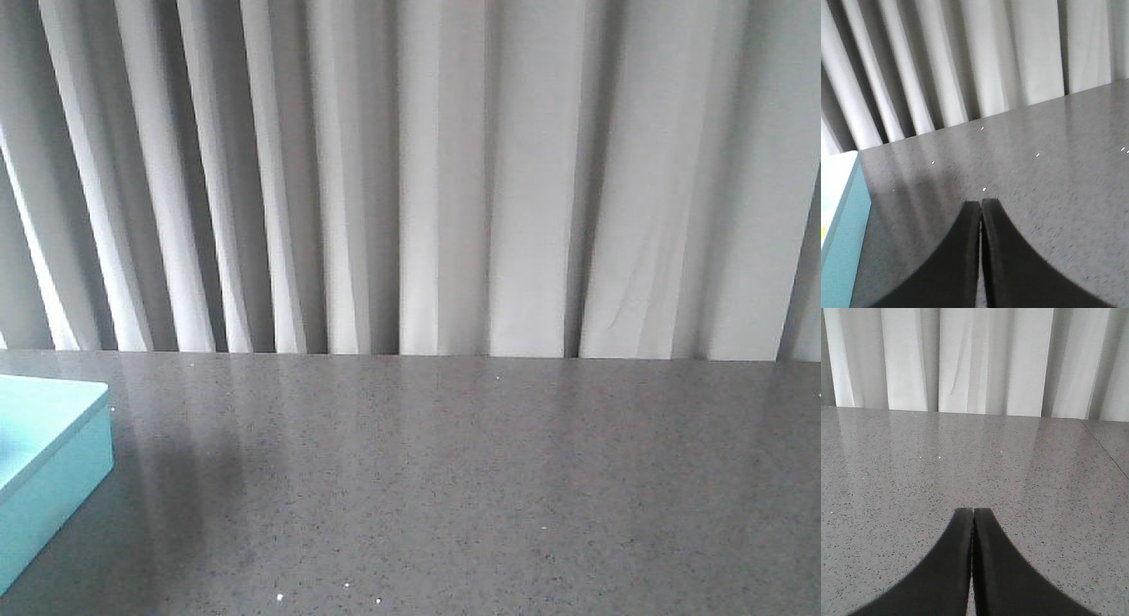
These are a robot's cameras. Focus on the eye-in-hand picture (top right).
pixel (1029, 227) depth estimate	18 inches.
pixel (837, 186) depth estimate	22 inches.
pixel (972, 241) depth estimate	3 inches.
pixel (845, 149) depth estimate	31 inches.
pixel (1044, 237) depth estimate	17 inches.
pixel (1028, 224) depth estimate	18 inches.
